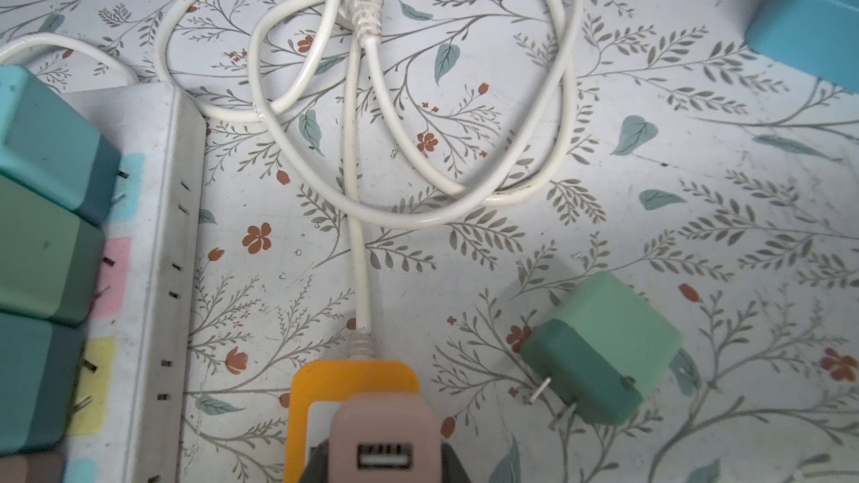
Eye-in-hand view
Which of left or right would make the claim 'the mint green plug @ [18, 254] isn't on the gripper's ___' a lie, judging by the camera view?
Left
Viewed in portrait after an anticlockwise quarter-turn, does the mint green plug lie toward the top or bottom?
Bottom
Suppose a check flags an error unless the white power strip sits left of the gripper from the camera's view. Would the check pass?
Yes
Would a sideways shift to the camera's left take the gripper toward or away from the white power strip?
Toward
